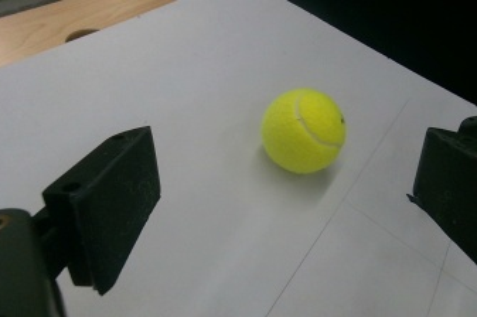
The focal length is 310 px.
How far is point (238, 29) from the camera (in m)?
0.381
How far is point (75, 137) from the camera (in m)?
0.239
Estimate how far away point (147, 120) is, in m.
0.264
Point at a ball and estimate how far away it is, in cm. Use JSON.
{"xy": [303, 130], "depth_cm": 21.8}
